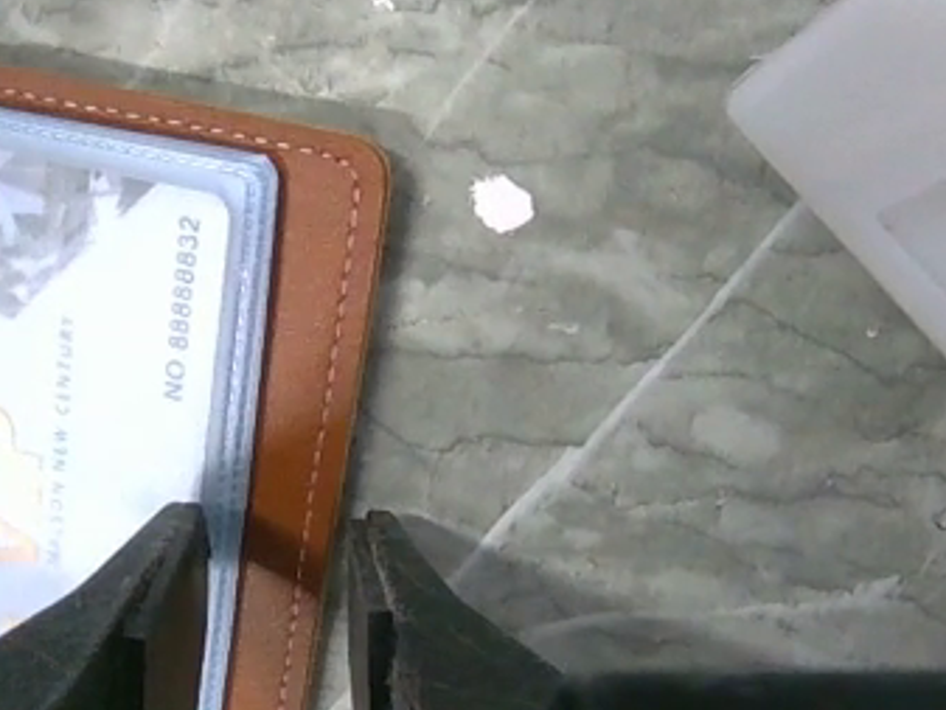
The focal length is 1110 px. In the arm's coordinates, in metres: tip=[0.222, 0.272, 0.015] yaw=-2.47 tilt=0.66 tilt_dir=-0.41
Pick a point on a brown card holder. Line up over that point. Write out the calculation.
Brown card holder: at (335, 178)
Where the gripper would land: (301, 517)
Offset right in the picture ~ 0.005 m
Offset up in the picture ~ 0.046 m
Picture right, in the arm's axes = (cos(yaw), sin(yaw)) = (cos(-2.47), sin(-2.47)) = (-0.783, -0.622)
Picture up, in the arm's axes = (-sin(yaw), cos(yaw)) = (0.622, -0.783)
Move = offset right * picture right + offset up * picture up = 0.005 * (-0.783, -0.622) + 0.046 * (0.622, -0.783) = (0.025, -0.039) m
New position = tip + move = (0.222, 0.272) + (0.025, -0.039) = (0.247, 0.233) m
Distance to move = sqrt(0.025**2 + (-0.039)**2) = 0.046 m
Lined up before moving (within 0.02 m)? 0.046 >= 0.02, so no
